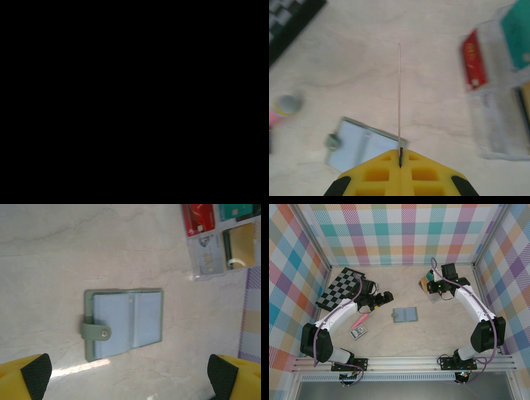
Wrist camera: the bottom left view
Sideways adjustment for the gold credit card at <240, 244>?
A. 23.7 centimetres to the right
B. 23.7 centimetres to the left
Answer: A. 23.7 centimetres to the right
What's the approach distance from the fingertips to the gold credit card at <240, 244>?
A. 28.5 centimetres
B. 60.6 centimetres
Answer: A. 28.5 centimetres
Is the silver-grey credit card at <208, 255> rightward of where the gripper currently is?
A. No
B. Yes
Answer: B. Yes
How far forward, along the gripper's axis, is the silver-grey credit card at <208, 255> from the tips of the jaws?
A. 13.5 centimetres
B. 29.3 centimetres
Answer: B. 29.3 centimetres
